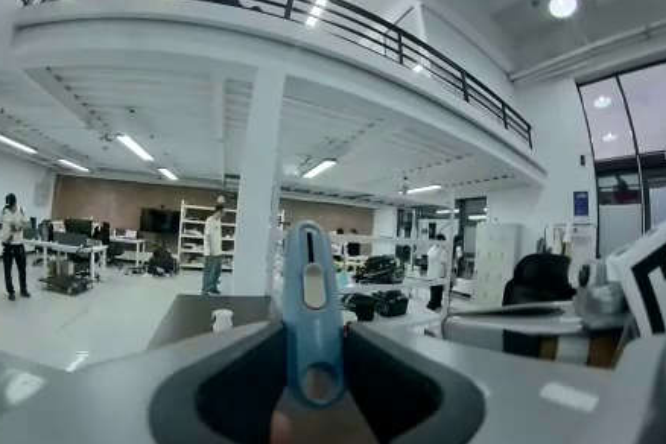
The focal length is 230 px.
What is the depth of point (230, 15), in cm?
125.0
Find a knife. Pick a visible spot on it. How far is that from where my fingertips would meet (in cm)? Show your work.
Where the fingertips would meet: pixel (330, 320), depth ≈ 11.0 cm
Knife: pixel (309, 310), depth ≈ 10.4 cm
Ahead = object depth - fingertip depth = 10.4 - 11.0 = -0.6 cm
Right of the fingertips ≈ -1.0 cm
Down from the fingertips ≈ -0.8 cm
Straight-line distance = √(ahead² + right² + down²) = √((-0.6)² + (-1.0)² + (-0.8)²) = 1.4 cm
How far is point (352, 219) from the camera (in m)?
5.912
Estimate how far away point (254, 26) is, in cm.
131.6
